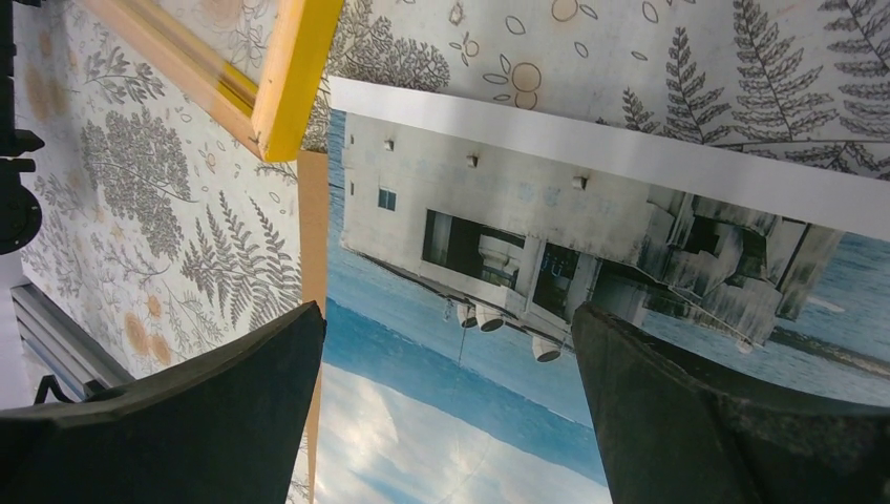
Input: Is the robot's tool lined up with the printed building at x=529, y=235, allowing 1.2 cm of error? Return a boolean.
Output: False
